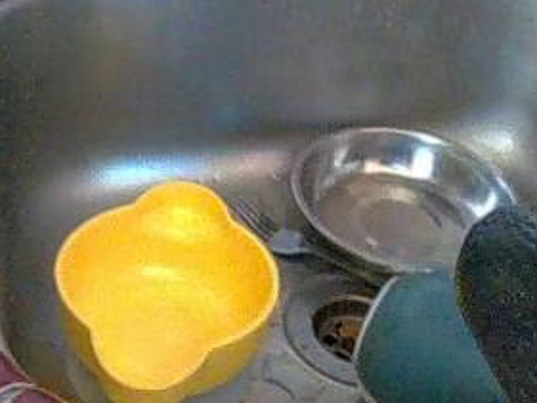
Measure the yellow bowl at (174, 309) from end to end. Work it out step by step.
True size ~ 10.8 cm
Edges: (123, 206), (218, 396)
Size in the image = sqrt((218 - 123)**2 + (396 - 206)**2) = 212 px
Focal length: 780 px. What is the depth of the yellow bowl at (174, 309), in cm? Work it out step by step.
Distance = focal length * true size / size in the image = 780 * 10.8 / 212 = 39.7 cm
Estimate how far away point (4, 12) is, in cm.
38.5
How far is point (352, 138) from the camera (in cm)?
51.7
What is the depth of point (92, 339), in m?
0.33
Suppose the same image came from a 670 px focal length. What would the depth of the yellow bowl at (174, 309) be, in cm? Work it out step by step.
Distance = focal length * true size / size in the image = 670 * 10.8 / 212 = 34.1 cm
